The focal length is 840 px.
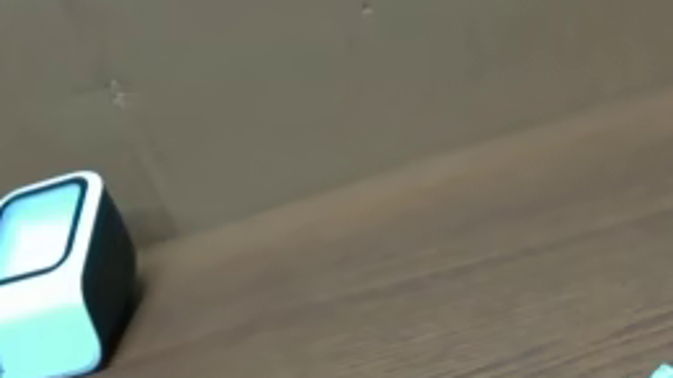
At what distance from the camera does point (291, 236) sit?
0.586 m

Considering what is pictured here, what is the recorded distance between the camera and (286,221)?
0.612 m

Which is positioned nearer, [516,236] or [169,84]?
[516,236]

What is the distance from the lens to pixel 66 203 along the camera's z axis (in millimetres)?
551

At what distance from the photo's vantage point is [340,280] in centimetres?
51.0

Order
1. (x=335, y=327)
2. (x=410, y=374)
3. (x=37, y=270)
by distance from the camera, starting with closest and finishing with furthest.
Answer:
1. (x=410, y=374)
2. (x=335, y=327)
3. (x=37, y=270)

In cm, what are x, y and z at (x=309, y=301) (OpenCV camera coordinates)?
(-1.6, 6.7, 50.0)

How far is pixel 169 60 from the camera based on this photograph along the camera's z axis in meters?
0.610

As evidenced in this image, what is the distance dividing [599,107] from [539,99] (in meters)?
0.042

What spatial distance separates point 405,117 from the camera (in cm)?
62.6

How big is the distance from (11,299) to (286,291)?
0.546 feet

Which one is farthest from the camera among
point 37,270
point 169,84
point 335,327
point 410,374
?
point 169,84

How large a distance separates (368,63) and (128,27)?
0.174 metres

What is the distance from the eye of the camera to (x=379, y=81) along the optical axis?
0.614m

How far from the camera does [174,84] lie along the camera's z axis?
0.617 m

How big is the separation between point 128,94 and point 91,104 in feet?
0.095

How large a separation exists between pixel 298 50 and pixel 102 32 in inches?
5.56

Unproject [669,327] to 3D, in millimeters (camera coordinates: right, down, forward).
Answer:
(149, 62, 376)

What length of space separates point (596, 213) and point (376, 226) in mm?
143

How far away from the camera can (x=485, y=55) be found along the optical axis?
607 mm

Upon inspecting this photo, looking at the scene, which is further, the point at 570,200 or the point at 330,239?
the point at 330,239

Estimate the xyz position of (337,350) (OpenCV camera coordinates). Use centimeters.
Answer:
(0.1, 8.6, 44.6)

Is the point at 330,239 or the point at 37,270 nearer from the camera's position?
the point at 37,270
